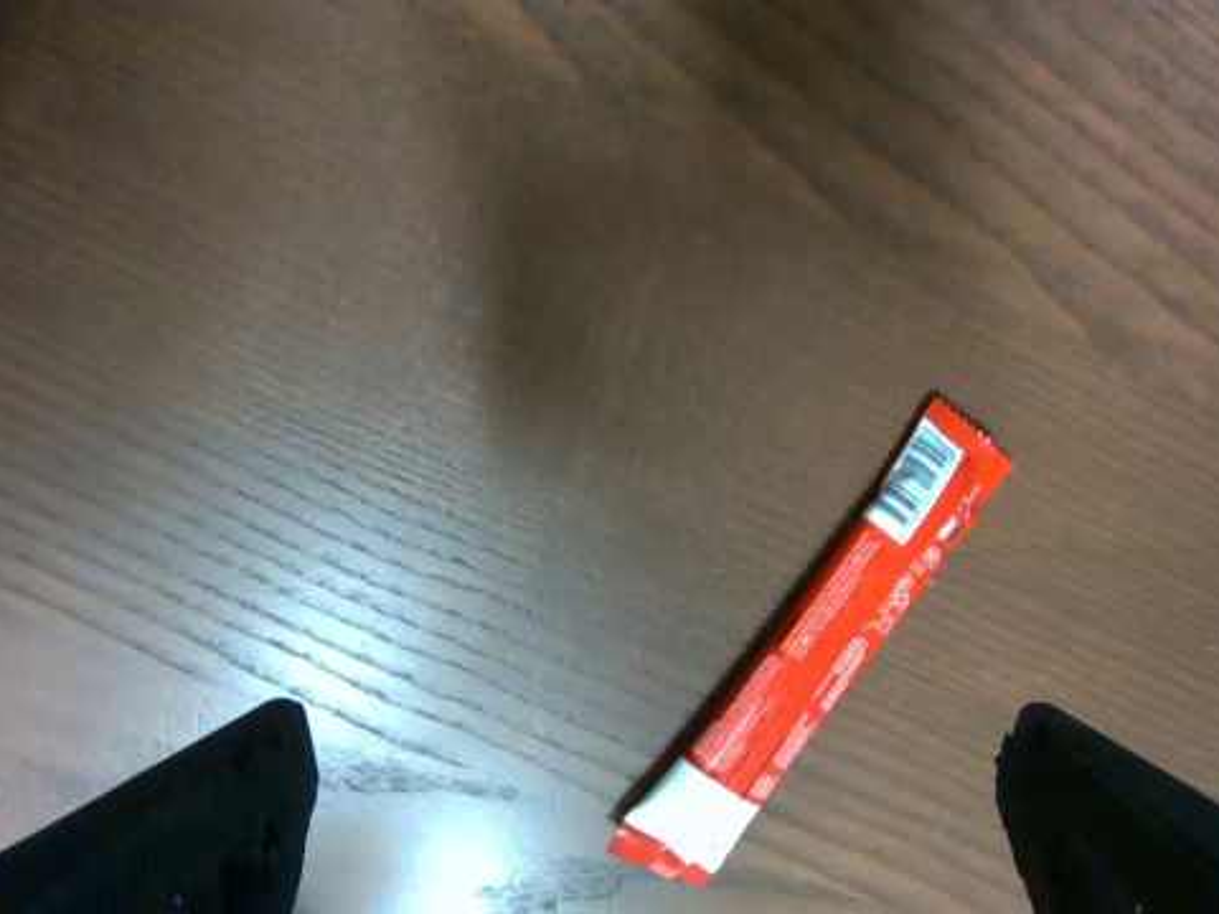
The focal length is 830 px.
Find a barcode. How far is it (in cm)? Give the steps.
Position in the image: (930, 458)
Edges: (887, 531), (943, 437)
Size in the image = √((943 − 887)² + (531 − 437)²) = 109 px
Real size ≈ 3.1 cm
Distance = focal length × real size ÷ size in the image = 830 × 3.1 ÷ 109 = 23.6 cm
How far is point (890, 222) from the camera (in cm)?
22.8
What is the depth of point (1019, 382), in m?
0.240
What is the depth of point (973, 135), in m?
0.229
